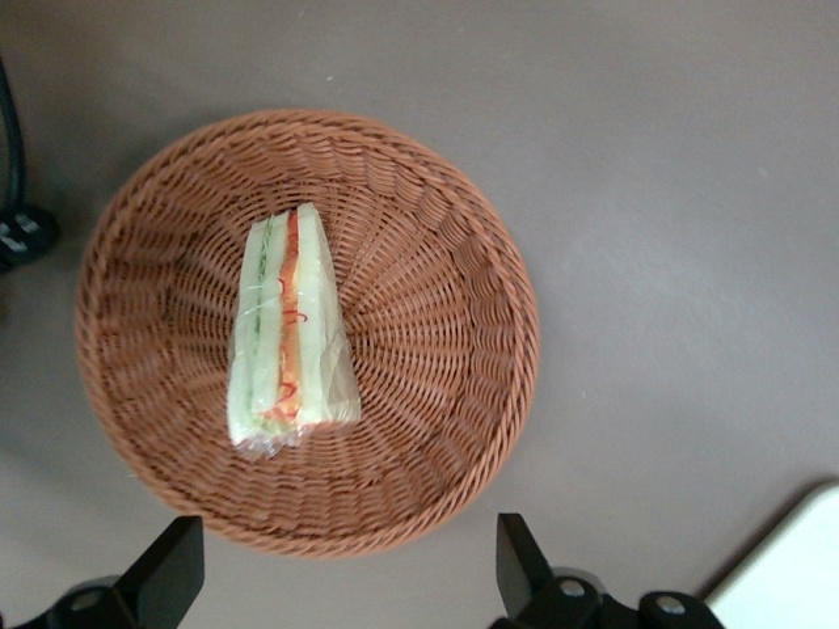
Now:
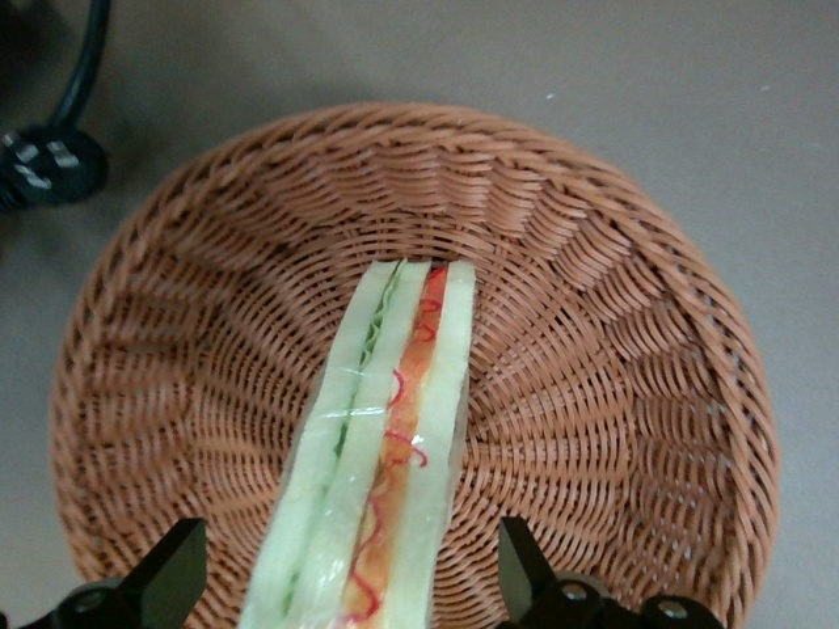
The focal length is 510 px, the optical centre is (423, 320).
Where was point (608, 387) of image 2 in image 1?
[431, 252]
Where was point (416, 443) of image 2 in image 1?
[299, 311]
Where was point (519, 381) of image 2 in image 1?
[372, 268]
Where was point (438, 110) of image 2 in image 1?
[249, 117]
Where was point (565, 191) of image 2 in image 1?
[343, 140]
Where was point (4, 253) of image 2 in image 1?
[9, 307]
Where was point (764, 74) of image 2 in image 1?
[457, 20]
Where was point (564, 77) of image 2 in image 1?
[334, 63]
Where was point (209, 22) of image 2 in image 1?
[88, 102]
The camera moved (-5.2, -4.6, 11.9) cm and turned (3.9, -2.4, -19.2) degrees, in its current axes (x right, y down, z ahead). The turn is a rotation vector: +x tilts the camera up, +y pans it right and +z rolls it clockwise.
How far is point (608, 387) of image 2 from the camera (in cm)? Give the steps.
Same point in image 1: (431, 252)
Lens distortion: small
Without the rotation = (431, 252) rotated by (-3.9, 2.4, 19.2) degrees = (468, 296)
Parallax in x = 468 − 608 = -140 px
Pixels from centre = 468 − 423 = 45 px
Depth = (focal length × move right − pixels from centre × move ahead) ÷ parallax = (510 × (-5.2) − 45 × 11.9) ÷ (-140) = (-2652 − 535.5) ÷ (-140) = -3187.5 ÷ (-140) = 22.8 cm
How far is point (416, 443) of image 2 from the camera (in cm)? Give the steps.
Same point in image 1: (299, 311)
Lens distortion: small
Without the rotation = (299, 311) rotated by (-3.9, 2.4, 19.2) degrees = (325, 309)
Parallax in y = 309 − 443 = -134 px
Pixels from centre = 309 − 320 = -11 px
Depth = (focal length × move down − pixels from centre × move ahead) ÷ parallax = (510 × (-4.6) − (-11) × 11.9) ÷ (-134) = (-2346 − (-130.9)) ÷ (-134) = -2215.1 ÷ (-134) = 16.5 cm
